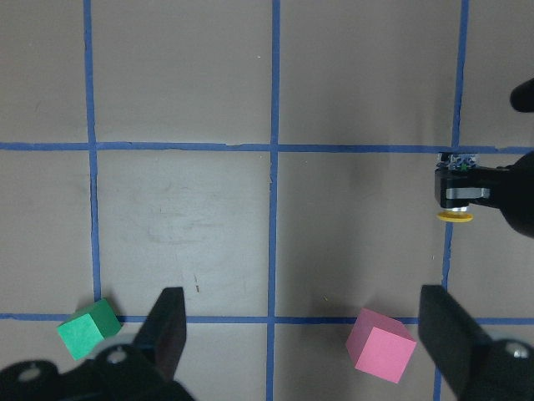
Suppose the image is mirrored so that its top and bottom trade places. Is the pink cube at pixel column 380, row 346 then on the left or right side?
right
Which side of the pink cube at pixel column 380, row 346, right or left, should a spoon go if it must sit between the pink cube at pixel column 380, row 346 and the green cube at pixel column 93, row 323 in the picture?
left
